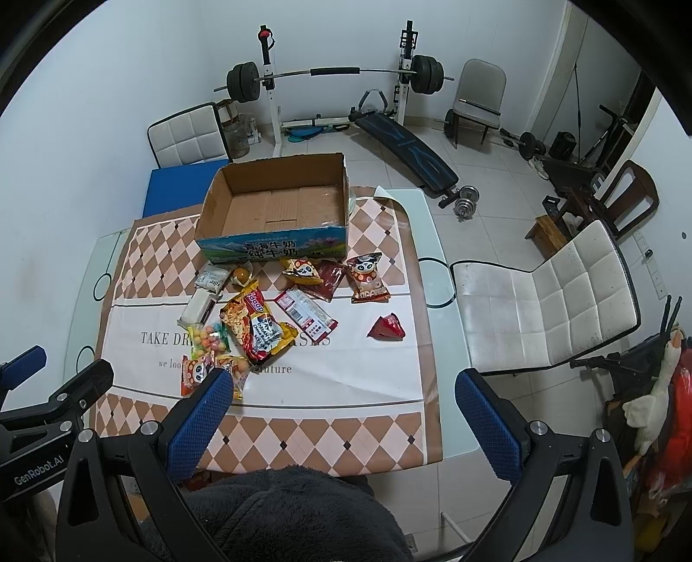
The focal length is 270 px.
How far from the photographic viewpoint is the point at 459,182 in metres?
1.721

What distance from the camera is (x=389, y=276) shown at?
57.2 centimetres

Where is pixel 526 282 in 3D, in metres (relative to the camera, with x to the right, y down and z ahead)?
(0.725, -0.043, 0.886)

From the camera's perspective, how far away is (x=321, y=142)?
1946mm

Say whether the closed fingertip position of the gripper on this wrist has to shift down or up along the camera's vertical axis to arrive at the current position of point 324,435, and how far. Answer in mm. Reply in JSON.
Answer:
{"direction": "down", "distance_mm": 223}

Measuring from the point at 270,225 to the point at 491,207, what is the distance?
1644 millimetres

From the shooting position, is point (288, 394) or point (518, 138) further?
point (518, 138)

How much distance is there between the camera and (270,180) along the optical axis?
25.56 inches

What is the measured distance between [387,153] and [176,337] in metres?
1.949

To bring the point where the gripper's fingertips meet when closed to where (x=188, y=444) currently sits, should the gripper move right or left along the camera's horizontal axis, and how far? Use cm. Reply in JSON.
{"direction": "left", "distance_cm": 5.9}

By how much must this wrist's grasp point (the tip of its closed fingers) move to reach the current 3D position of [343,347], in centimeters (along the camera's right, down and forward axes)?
(-0.3, 6.7, 37.7)

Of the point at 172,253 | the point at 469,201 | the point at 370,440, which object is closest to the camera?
the point at 370,440

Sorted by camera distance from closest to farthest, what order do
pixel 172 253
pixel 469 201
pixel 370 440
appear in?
pixel 370 440 → pixel 172 253 → pixel 469 201

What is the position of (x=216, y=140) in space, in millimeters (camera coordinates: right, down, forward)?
(-607, -724, 1000)

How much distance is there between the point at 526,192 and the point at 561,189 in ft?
1.648

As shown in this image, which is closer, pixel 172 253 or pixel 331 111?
pixel 172 253

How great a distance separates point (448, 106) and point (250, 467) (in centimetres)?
275.4

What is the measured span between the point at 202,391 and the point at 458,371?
49.8 cm

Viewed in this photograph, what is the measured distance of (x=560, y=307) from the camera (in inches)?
28.63

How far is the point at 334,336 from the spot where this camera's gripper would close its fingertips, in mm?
391

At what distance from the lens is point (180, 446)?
0.069m

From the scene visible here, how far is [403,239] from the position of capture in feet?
2.017

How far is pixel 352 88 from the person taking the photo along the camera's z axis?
1678 mm

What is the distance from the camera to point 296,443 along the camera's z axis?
42.8 centimetres

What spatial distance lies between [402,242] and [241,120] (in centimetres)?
200.0

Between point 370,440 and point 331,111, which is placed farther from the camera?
point 331,111

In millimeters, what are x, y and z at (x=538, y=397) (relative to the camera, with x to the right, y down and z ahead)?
(1030, 556, 1059)
